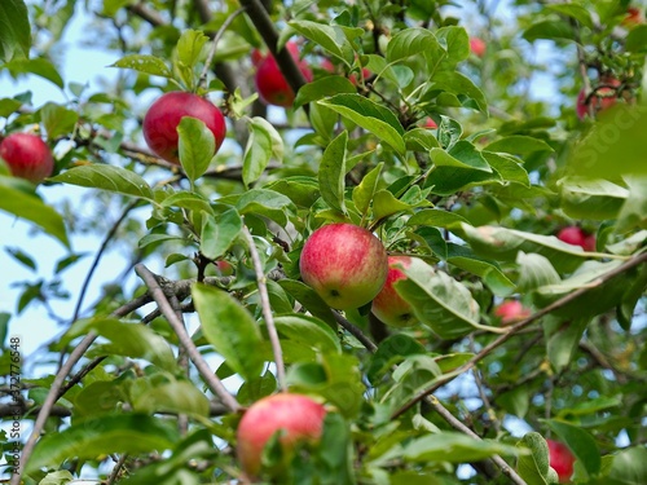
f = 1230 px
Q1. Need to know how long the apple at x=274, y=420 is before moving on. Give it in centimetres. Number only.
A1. 5.9

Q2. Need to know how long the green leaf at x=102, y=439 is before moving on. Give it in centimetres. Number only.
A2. 9.3

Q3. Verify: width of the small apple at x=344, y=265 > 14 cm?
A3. no

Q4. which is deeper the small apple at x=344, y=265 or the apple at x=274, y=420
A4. small apple

